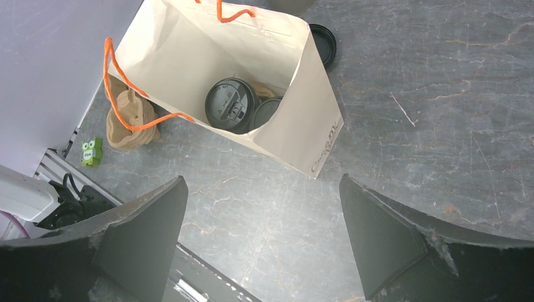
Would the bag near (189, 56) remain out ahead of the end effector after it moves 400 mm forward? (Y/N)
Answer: N
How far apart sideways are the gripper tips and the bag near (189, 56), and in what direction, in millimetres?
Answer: 109 left
